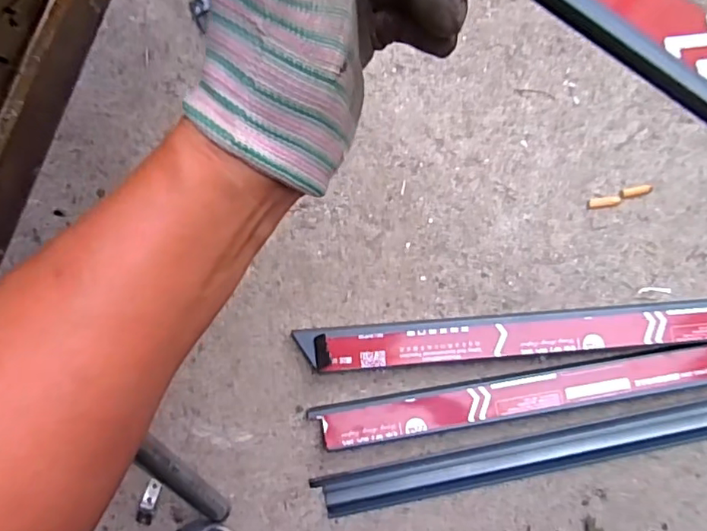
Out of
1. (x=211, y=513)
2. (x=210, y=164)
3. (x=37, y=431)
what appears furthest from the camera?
(x=211, y=513)

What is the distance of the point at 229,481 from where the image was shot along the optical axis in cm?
57.5

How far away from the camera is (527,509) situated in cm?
59.8

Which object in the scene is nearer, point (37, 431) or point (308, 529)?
point (37, 431)

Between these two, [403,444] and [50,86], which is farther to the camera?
[403,444]

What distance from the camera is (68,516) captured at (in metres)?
0.202

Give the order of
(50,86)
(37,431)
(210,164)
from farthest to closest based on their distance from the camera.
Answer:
1. (50,86)
2. (210,164)
3. (37,431)

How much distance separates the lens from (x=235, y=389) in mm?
575

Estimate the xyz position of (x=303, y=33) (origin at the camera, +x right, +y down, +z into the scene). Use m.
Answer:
(-0.016, -0.076, 0.195)

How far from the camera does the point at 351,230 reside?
586mm

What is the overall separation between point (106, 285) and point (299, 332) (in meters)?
0.381

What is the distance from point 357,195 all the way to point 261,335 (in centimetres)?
17.4

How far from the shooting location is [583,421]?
0.601m

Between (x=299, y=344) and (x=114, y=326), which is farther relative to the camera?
(x=299, y=344)

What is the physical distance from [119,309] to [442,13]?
159 millimetres

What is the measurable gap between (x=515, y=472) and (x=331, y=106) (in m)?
0.512

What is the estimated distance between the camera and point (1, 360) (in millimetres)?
192

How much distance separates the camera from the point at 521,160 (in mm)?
593

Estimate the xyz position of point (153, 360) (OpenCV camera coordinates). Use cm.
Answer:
(-7.7, 3.8, 21.8)

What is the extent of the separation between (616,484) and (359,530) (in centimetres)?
29.3

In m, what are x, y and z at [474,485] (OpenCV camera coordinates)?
(0.133, 0.242, 0.596)

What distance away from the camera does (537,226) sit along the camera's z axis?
596 mm

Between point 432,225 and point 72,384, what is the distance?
1.456ft
